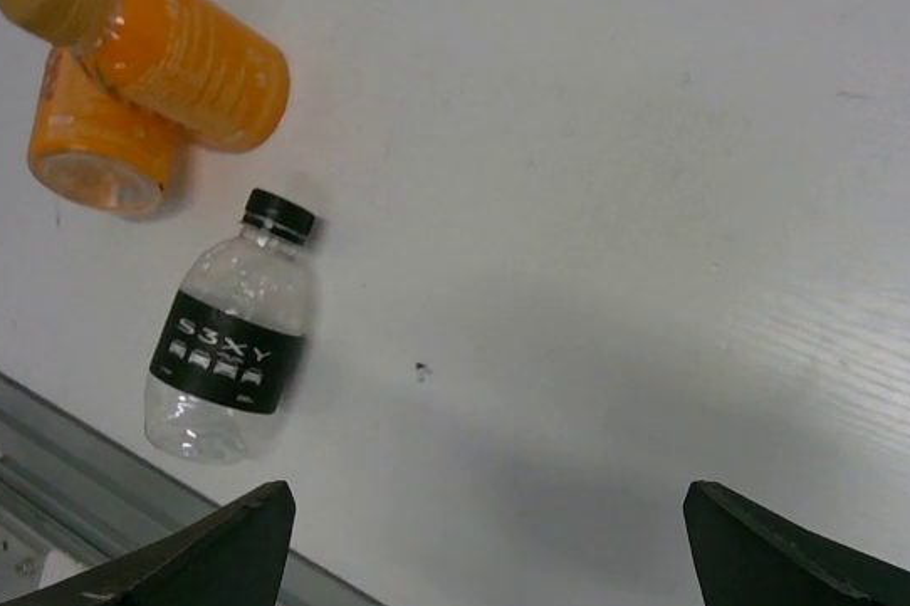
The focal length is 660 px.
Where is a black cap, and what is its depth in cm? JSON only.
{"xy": [269, 212], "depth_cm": 31.0}
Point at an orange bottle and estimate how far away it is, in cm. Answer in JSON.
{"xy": [101, 150], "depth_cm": 32.1}
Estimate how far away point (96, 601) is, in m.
0.083
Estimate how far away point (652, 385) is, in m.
0.270
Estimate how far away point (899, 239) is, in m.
0.234
